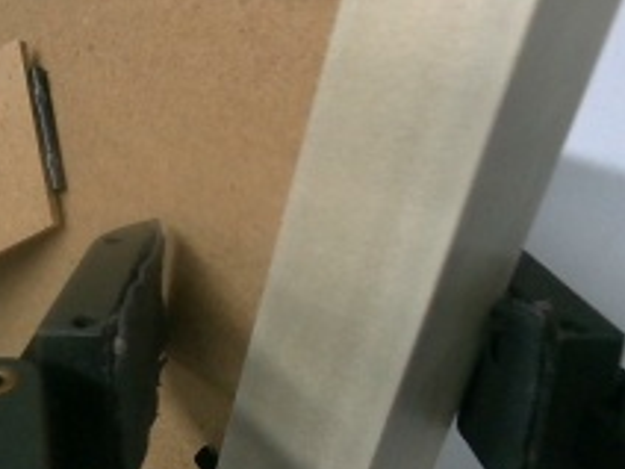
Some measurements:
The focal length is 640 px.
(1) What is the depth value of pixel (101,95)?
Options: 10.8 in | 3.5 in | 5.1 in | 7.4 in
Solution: 5.1 in
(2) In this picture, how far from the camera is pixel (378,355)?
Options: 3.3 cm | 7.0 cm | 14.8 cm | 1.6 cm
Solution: 7.0 cm
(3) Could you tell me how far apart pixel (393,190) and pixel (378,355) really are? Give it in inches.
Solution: 0.7 in.
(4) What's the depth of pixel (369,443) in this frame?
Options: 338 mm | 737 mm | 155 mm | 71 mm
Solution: 71 mm
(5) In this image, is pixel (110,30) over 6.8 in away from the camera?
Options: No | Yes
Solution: No
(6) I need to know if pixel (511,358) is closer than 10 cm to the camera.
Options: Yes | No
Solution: Yes
